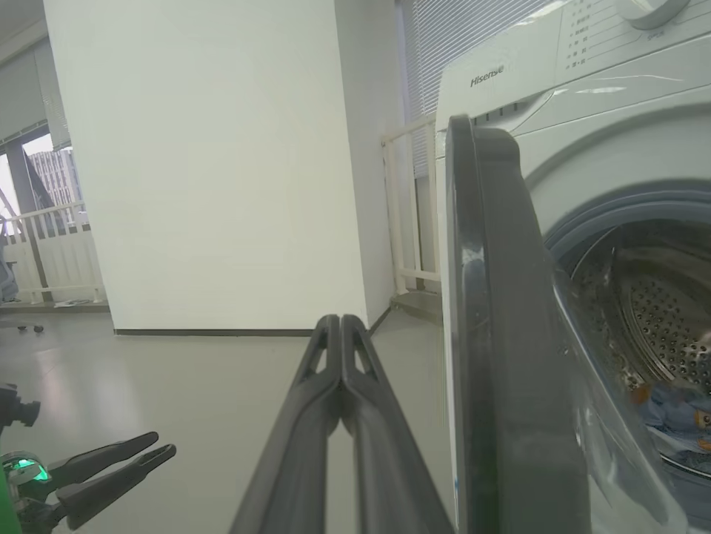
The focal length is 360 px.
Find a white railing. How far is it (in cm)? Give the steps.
Location: (410, 180)
Edges: (407, 125), (413, 288)
Apparent span = sqrt((413 - 407)^2 + (288 - 125)^2) = 163 px
True span ≈ 92.0 cm
Depth = focal length * true span / apparent span = 360 * 92.0 / 163 = 203.2 cm
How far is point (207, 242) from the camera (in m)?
2.180
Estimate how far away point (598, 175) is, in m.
0.368
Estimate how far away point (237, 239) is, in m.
2.072
